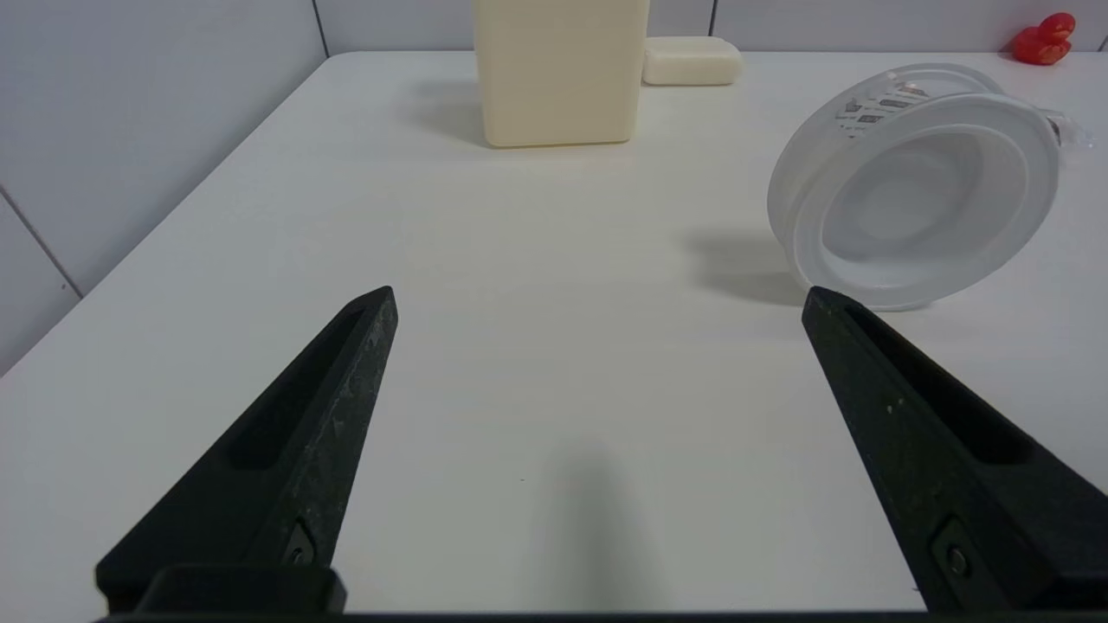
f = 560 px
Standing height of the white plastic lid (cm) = 10.7
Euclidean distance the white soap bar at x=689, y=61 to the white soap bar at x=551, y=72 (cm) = 18.0
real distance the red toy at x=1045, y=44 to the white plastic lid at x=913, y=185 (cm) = 48.2
